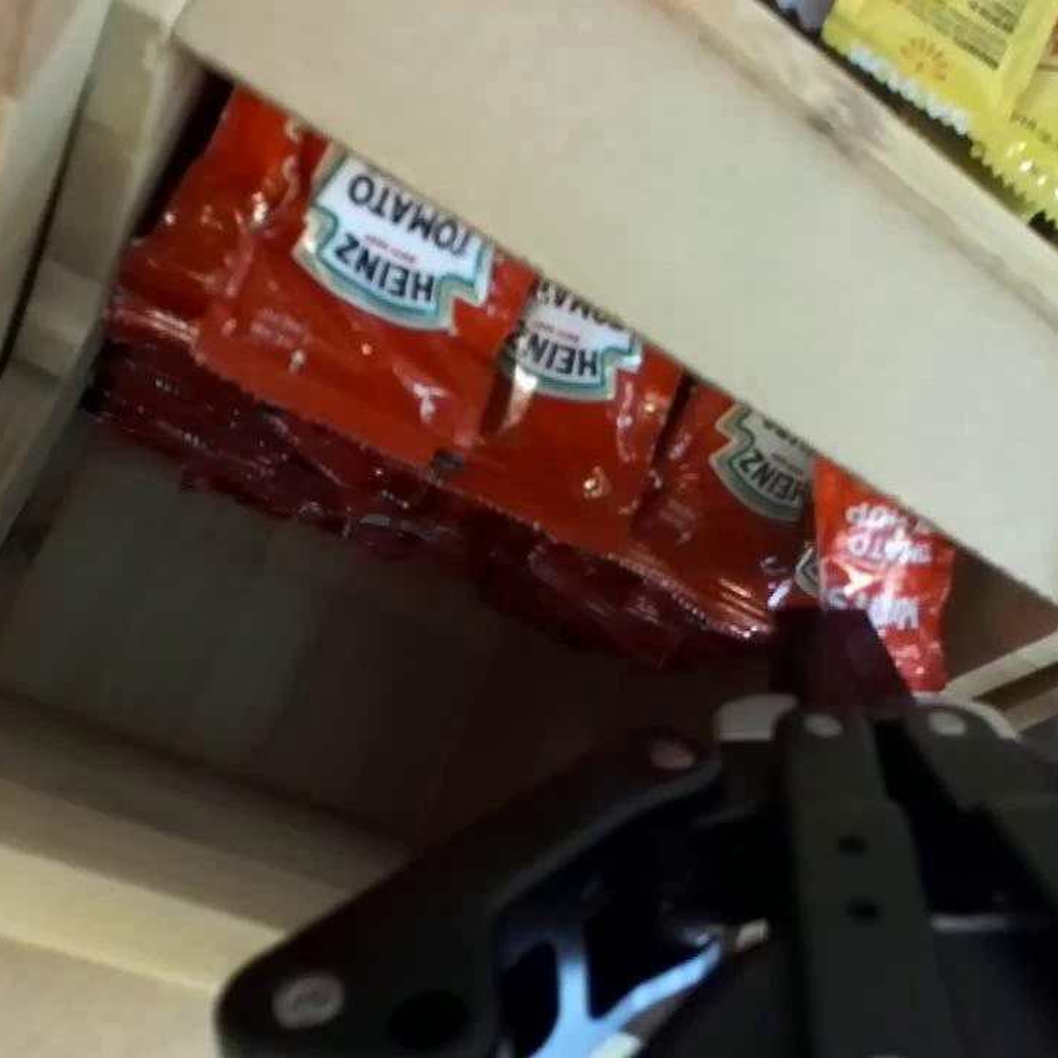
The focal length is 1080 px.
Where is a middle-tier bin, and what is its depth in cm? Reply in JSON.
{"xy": [773, 263], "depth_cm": 14.0}
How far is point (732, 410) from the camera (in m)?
0.167
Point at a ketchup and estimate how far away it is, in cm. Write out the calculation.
Location: (570, 470)
Opposite edges: (510, 393), (655, 459)
Apparent size = sqrt((655 - 510)**2 + (459 - 393)**2) = 159 px
Actual size ~ 2.3 cm
Depth = focal length * actual size / apparent size = 1080 * 2.3 / 159 = 15.6 cm
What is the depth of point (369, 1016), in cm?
8.4
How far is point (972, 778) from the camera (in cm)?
11.4
